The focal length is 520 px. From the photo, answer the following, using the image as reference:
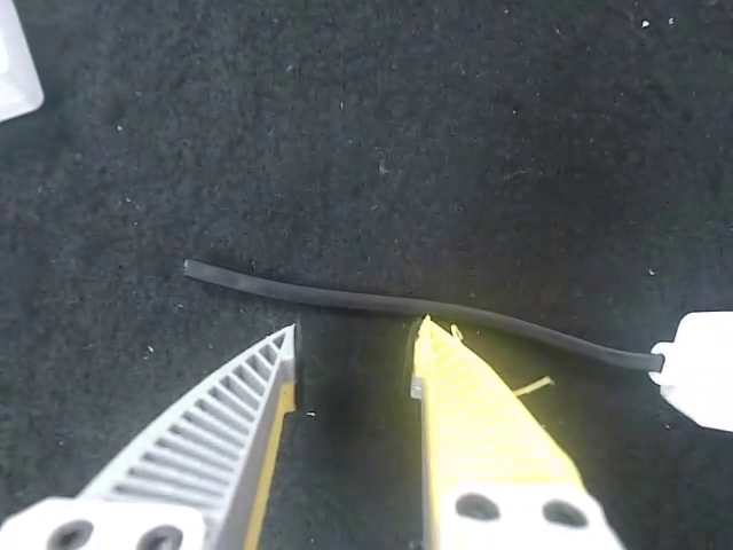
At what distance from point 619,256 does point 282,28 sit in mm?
119

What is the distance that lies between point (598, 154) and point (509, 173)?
0.093 feet

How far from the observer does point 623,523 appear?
0.142 meters

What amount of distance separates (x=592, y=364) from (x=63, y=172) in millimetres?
156

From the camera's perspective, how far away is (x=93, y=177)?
143 mm

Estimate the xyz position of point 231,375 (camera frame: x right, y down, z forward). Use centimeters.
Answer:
(-2.4, 2.1, 10.4)

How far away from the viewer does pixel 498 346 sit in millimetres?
146

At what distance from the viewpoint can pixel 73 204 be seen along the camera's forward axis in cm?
14.1

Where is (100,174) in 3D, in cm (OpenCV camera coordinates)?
(-6.9, -2.5, 14.3)

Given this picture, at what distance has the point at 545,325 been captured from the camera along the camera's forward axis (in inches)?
5.82

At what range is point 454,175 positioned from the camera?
151mm

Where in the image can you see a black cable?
(343, 301)

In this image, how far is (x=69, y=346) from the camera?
136mm

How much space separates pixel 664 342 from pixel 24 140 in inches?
7.37

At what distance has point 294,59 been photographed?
0.152 metres

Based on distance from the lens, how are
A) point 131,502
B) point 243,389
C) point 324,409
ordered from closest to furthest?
point 131,502 < point 243,389 < point 324,409

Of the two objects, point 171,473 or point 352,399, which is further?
point 352,399

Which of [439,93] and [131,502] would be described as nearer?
[131,502]
